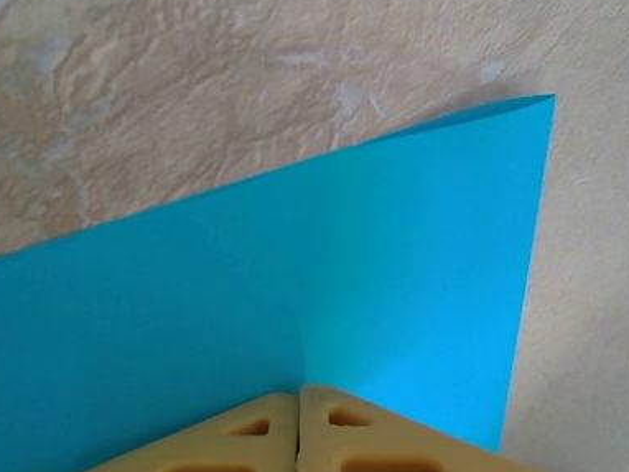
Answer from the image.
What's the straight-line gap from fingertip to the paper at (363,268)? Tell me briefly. Approximately 2.4 centimetres.
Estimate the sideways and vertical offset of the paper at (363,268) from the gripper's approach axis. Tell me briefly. It's 1.0 centimetres to the right and 2.1 centimetres up.
